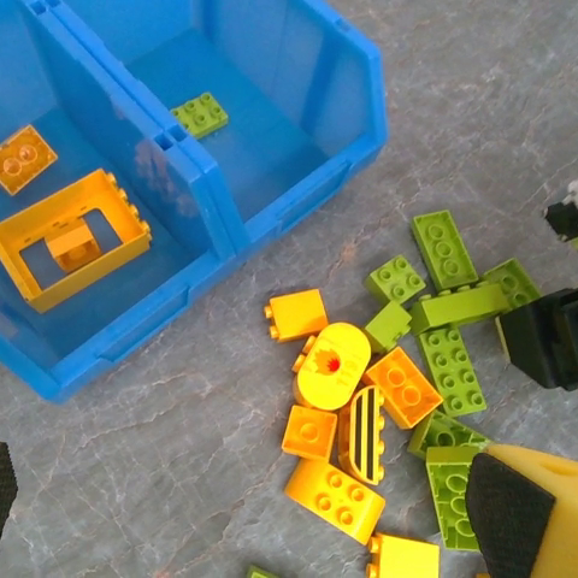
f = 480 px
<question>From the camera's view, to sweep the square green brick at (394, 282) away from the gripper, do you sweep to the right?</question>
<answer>Yes</answer>
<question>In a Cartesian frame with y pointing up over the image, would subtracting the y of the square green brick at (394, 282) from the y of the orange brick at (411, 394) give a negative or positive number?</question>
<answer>Negative</answer>
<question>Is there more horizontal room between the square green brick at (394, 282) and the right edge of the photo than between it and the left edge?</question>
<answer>No</answer>
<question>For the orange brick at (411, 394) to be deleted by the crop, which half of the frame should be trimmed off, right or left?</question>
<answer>Right</answer>
